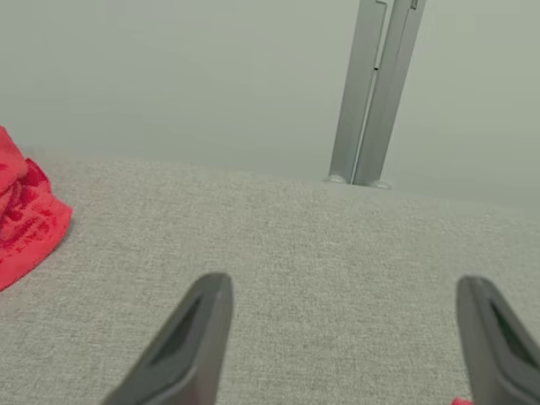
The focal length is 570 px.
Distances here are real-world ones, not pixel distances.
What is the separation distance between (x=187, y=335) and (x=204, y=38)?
2.179 ft

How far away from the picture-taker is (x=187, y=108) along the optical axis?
0.753 m

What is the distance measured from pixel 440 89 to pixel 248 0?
0.263 metres

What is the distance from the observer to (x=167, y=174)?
43.5 centimetres

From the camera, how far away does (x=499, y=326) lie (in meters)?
0.089

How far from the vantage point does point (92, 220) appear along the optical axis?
1.150 feet

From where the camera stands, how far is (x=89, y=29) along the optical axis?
2.341 ft

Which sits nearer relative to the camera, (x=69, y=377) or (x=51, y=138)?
(x=69, y=377)

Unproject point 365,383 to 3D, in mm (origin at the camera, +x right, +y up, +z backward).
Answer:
(44, -83, -248)

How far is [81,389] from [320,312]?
0.396 ft

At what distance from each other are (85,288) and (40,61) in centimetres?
52.4

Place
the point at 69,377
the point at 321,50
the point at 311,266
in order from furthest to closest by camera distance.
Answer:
1. the point at 321,50
2. the point at 311,266
3. the point at 69,377

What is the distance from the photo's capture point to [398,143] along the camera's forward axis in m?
0.763

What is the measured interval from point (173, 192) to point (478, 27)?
1.582ft

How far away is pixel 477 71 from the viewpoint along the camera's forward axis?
715 mm

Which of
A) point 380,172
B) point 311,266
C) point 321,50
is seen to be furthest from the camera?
point 380,172

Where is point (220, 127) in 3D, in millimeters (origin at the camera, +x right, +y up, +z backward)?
(-63, 98, -763)

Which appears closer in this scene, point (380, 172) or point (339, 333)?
point (339, 333)

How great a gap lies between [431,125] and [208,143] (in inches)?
11.73

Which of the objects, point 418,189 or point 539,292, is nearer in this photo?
point 539,292

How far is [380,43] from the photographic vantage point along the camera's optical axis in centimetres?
70.8

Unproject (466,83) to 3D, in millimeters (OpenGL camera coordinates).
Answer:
(255, 154, -723)

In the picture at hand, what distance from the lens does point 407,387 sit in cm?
24.7
